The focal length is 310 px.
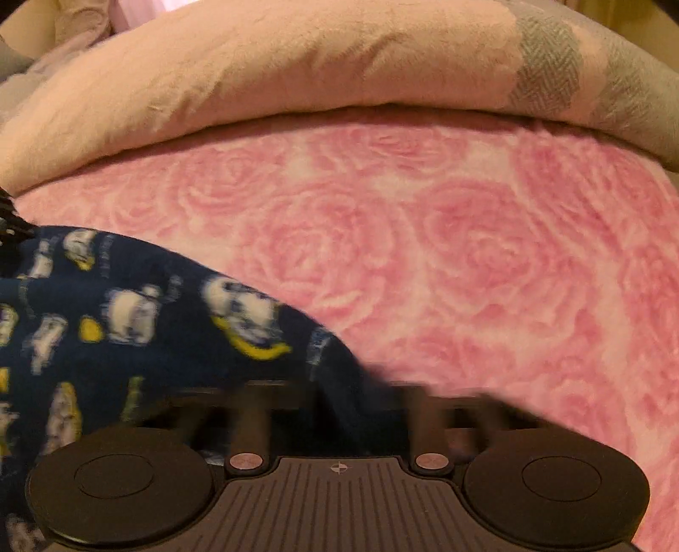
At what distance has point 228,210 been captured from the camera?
236 mm

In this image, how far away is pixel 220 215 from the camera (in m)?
0.23

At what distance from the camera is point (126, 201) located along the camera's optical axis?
0.26 m

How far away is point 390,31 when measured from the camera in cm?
21.0

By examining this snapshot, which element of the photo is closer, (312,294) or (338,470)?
(338,470)

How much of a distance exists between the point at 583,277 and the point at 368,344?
167 millimetres

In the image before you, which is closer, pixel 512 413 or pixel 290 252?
pixel 512 413

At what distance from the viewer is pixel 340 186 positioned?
0.777 feet

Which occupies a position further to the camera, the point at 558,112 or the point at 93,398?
the point at 558,112

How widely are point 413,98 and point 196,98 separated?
8.65 inches

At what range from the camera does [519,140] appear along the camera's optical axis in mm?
254

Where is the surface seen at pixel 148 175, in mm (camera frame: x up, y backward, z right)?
(126, -276, -201)

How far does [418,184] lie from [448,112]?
131 millimetres

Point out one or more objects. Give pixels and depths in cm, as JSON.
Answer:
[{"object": "thick cream fluffy duvet", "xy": [254, 76], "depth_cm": 24.1}, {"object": "pink rose-patterned blanket", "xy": [446, 254], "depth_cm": 19.8}, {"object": "garment", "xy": [148, 306], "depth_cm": 15.4}]

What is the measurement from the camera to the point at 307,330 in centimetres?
13.8

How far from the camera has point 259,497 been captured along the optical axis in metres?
0.05

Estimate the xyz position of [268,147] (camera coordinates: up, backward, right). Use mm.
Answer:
(138, -273, -66)

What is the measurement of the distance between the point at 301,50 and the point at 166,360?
276mm
